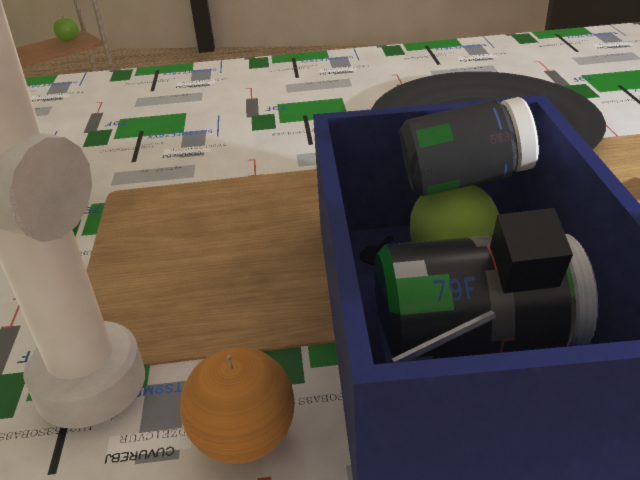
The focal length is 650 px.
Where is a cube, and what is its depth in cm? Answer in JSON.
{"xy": [530, 250], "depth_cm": 38.6}
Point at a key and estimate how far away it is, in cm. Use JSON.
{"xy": [371, 251], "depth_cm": 57.8}
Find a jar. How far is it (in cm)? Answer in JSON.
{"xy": [471, 289], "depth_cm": 41.4}
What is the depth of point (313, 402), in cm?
45.5
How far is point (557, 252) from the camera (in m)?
0.383
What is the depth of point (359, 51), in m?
1.005
